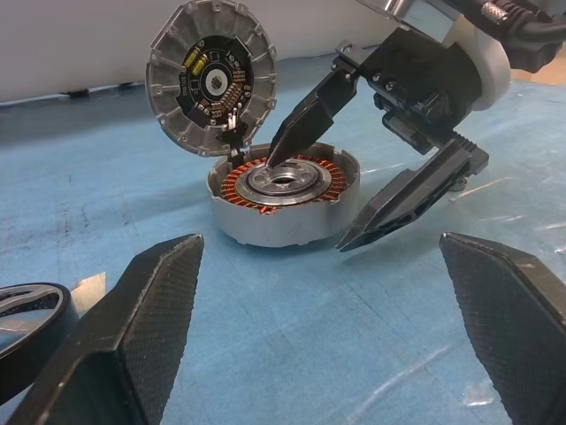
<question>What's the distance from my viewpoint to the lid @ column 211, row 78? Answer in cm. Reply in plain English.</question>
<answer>Depth: 21.8 centimetres.</answer>
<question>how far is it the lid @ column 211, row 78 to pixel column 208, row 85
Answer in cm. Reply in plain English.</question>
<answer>Roughly 0.5 centimetres in a straight line.</answer>
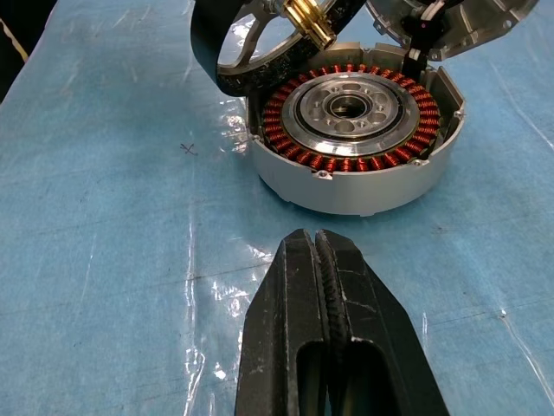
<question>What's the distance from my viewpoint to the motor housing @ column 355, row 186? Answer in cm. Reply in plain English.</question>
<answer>Depth: 13.2 centimetres.</answer>
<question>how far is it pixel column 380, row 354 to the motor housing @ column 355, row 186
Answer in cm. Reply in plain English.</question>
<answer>Roughly 8.2 centimetres in a straight line.</answer>
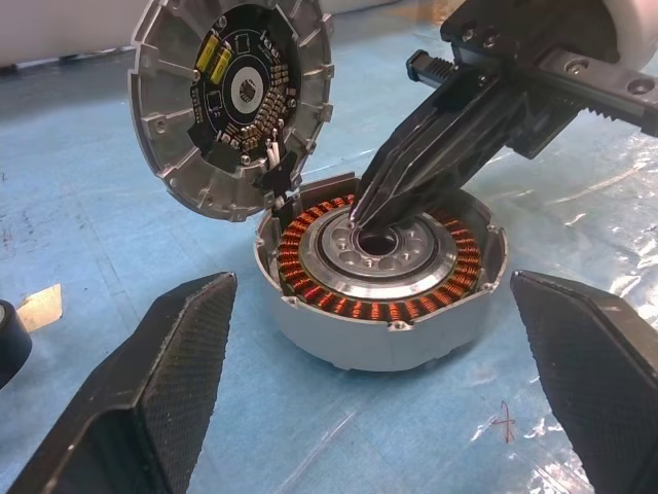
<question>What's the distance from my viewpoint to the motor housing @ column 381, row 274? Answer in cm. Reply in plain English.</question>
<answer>Depth: 14.1 centimetres.</answer>
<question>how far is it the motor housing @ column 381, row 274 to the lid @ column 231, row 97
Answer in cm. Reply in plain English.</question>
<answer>Roughly 7.8 centimetres in a straight line.</answer>
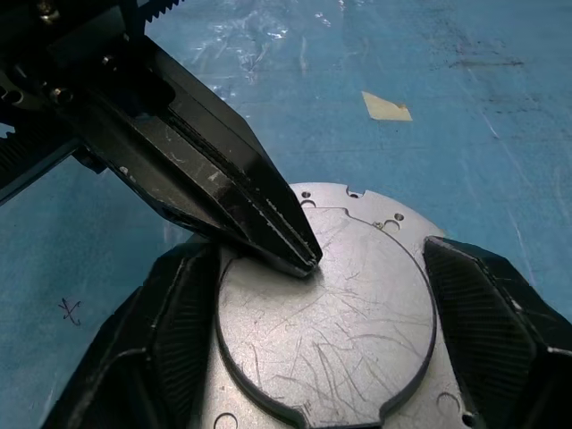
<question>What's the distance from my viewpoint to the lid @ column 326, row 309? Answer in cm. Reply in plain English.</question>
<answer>Depth: 8.3 centimetres.</answer>
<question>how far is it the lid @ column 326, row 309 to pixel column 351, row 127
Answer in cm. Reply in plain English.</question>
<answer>Roughly 14.0 centimetres in a straight line.</answer>
